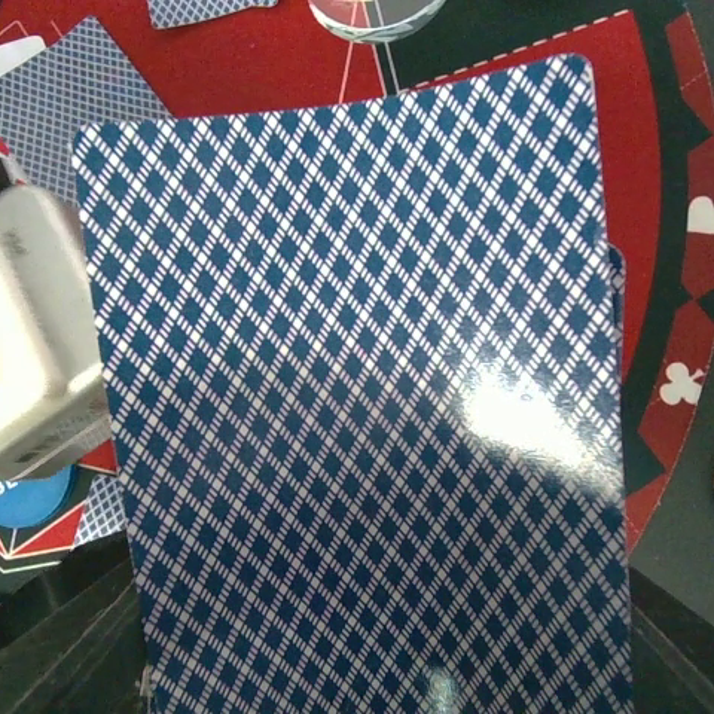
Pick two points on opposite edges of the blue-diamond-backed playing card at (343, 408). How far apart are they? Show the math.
Actual span ≈ 6.0 cm
Endpoints: (115, 431), (618, 381)
Apparent span = √((618 - 115)² + (431 - 381)²) = 505 px
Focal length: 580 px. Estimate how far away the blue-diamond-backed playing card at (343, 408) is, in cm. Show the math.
Distance from the camera = focal length × actual span / apparent span = 580 × 6.0 / 505 = 6.9 cm
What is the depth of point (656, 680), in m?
0.062
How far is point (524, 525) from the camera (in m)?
0.068
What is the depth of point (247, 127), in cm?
6.8
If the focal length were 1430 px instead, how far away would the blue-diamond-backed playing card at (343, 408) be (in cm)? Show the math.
Distance from the camera = focal length × actual span / apparent span = 1430 × 6.0 / 505 = 17.0 cm
